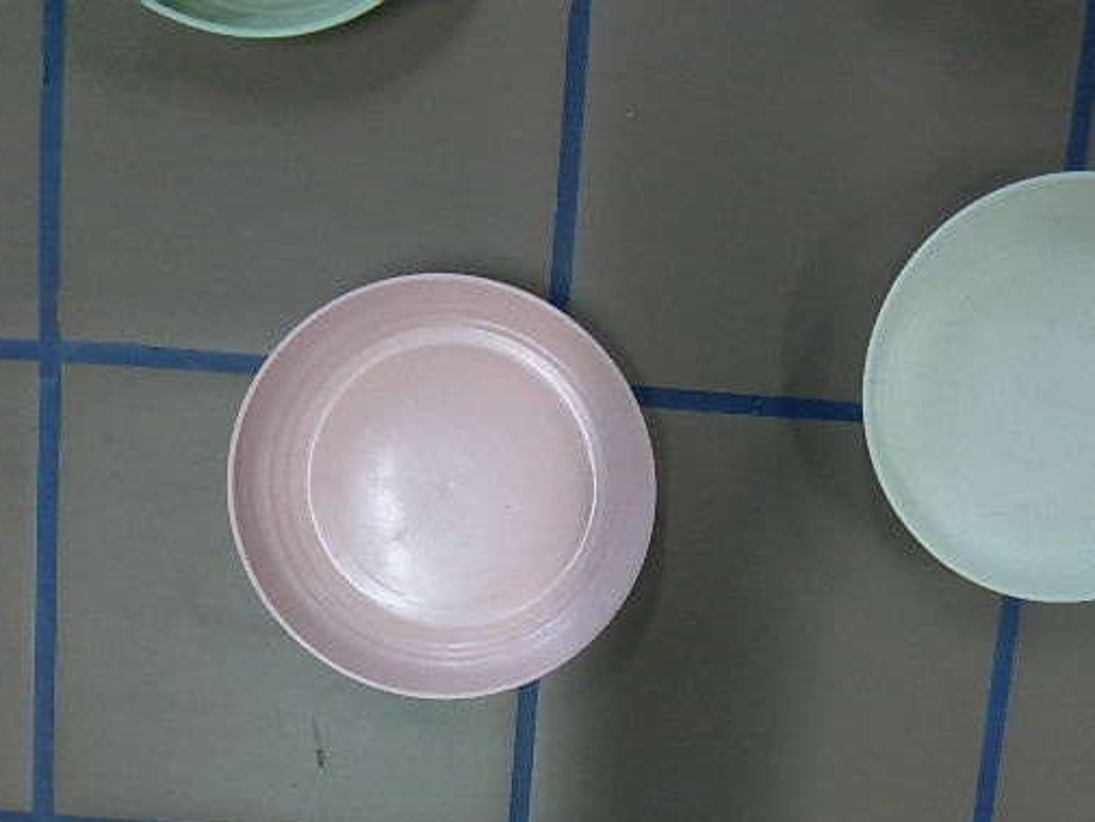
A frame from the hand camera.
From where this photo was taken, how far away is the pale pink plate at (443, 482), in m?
roughly 0.50 m

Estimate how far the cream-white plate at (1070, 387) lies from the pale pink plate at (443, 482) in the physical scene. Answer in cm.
roughly 31 cm

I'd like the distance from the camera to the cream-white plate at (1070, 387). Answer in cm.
roughly 50 cm

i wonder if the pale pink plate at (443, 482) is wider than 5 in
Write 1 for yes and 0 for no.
1

